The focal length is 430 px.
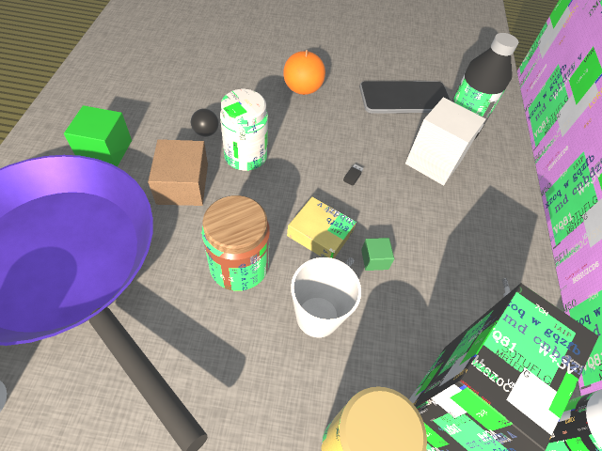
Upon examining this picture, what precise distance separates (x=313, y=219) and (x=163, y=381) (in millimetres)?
251

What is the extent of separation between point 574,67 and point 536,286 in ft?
2.46

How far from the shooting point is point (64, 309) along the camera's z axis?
465mm

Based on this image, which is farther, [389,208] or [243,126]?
[389,208]

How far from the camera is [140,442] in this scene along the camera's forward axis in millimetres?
405

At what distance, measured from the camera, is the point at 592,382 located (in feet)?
2.53

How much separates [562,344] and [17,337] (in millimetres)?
486

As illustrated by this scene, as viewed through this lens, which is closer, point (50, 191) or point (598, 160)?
point (50, 191)

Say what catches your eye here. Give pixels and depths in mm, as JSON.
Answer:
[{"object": "jar", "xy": [244, 129], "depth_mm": 527}, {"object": "phone", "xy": [402, 96], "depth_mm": 698}, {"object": "cup", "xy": [324, 295], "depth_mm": 491}]

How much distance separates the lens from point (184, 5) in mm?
806

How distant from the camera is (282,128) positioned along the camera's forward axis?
2.126 ft

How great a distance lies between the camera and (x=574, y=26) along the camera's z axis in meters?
1.04

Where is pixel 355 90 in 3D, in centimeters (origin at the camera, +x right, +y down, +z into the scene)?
(9.0, -22.5, 70.9)

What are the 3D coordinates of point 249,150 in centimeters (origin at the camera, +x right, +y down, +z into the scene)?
(-6.7, -9.8, 55.8)

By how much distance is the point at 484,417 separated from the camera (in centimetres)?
29.8

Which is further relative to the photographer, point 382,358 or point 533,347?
point 382,358

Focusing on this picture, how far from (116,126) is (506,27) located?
0.76m

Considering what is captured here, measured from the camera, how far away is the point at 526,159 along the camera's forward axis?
652 millimetres
